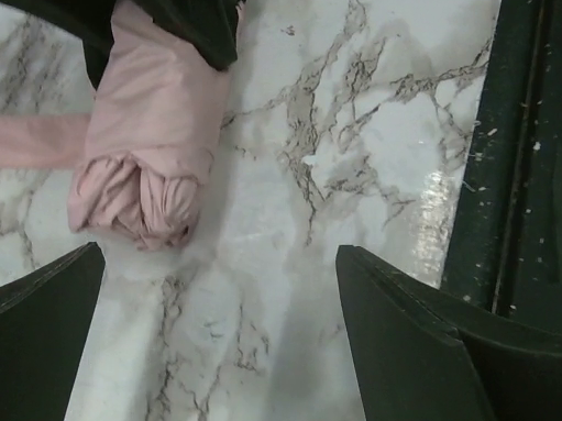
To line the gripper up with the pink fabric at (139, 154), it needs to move three centimetres left.
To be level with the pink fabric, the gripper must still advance four centimetres.
